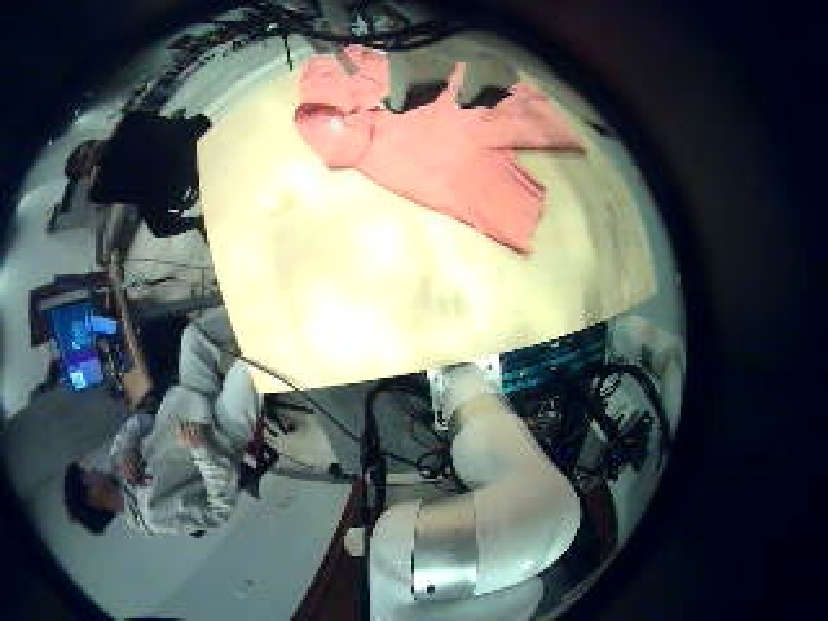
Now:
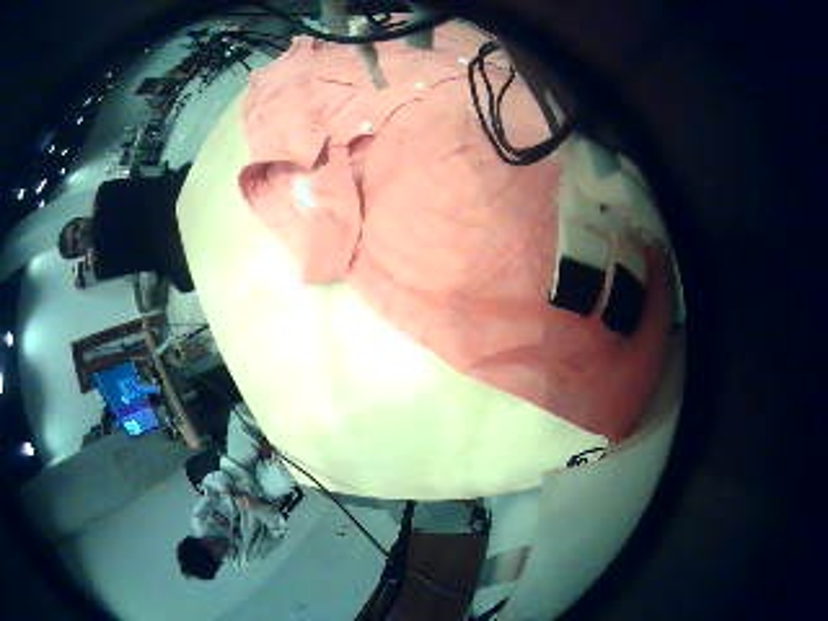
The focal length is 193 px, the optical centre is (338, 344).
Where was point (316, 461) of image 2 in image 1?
[288, 353]
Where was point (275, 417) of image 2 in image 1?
[256, 312]
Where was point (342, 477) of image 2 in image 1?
[310, 365]
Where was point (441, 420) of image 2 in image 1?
[395, 286]
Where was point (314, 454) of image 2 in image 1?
[287, 343]
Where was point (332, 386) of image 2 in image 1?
[320, 266]
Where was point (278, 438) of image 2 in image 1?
[251, 337]
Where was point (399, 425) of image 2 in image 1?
[366, 293]
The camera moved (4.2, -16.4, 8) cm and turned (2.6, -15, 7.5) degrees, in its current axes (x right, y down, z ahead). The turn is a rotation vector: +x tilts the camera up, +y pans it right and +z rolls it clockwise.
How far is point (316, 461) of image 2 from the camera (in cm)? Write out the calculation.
Same point in image 1: (288, 353)
Lens distortion: too large to triangulate
Depth by eye ≈ 30.5 cm
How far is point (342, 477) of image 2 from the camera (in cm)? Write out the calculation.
Same point in image 1: (310, 365)
Lens distortion: too large to triangulate
Depth by eye ≈ 28.2 cm
